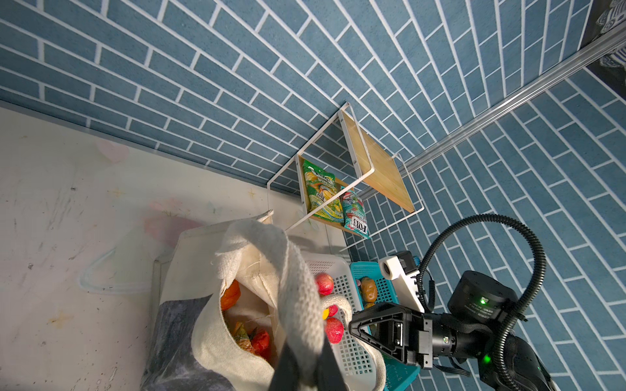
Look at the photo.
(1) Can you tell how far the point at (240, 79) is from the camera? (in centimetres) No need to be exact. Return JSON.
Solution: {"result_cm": 45}
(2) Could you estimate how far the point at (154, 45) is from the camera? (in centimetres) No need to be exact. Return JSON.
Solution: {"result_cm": 37}
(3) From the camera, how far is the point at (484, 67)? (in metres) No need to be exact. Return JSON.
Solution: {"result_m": 0.57}
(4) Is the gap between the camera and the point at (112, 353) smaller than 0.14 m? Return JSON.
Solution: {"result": false}
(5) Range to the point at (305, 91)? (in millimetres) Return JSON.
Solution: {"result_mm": 506}
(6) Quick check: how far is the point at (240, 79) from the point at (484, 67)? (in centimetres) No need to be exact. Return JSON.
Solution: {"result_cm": 62}
